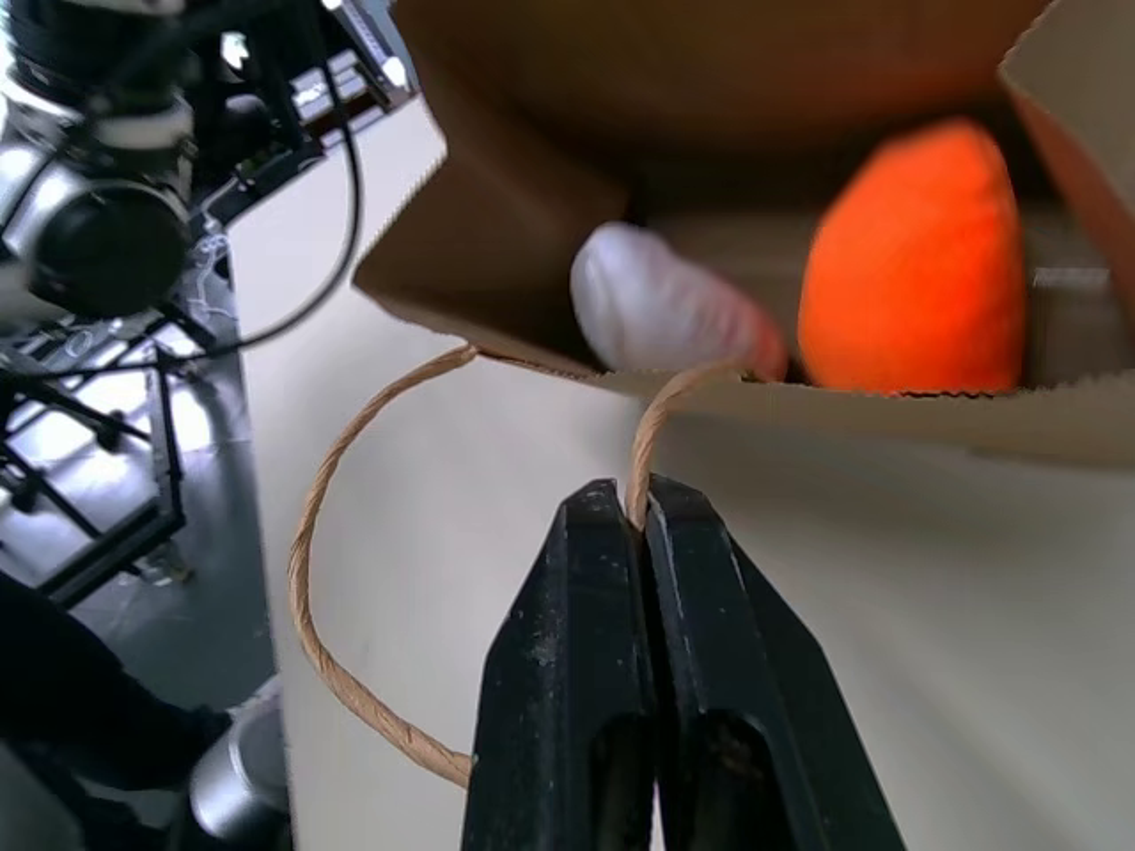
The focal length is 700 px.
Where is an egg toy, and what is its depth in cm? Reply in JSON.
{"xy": [665, 311], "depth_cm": 23.6}
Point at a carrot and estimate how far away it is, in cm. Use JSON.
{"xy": [914, 257], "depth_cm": 19.7}
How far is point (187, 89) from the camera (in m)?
0.29
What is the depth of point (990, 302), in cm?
19.3
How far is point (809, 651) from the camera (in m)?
0.06
